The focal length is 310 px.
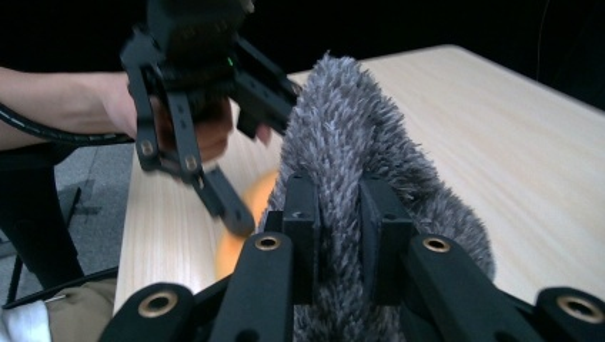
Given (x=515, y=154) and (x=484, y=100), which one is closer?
(x=515, y=154)

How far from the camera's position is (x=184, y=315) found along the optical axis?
54 mm

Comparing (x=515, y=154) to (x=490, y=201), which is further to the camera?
(x=515, y=154)

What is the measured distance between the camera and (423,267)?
0.201 feet

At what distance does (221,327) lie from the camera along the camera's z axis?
0.154 ft

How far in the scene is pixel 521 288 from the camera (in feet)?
0.776

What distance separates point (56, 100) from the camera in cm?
26.2

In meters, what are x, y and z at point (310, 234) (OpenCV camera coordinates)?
(0.002, 0.014, 0.072)

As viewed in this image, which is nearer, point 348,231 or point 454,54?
point 348,231

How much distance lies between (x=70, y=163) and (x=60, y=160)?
145.7 centimetres

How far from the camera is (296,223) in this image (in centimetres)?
7.2

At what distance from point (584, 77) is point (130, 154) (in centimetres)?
209.4

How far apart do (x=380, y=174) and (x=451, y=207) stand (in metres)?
0.027

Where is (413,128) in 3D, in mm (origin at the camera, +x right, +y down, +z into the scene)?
(147, -57, 408)

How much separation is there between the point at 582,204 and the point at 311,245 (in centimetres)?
34.9

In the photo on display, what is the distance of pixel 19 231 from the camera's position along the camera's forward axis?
412 mm

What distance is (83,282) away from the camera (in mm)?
471
